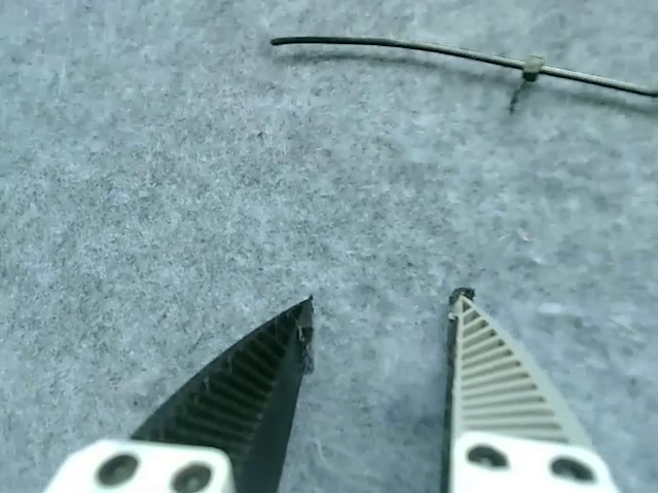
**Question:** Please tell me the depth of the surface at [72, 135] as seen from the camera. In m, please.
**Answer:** 0.179 meters

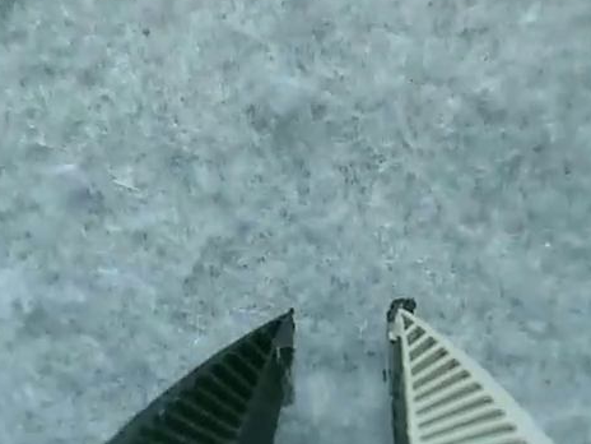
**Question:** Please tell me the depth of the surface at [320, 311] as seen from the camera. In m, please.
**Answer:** 0.133 meters

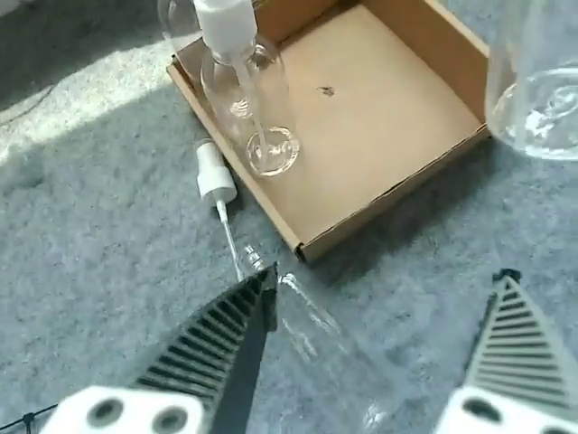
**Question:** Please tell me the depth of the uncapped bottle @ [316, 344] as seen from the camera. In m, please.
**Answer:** 0.231 meters

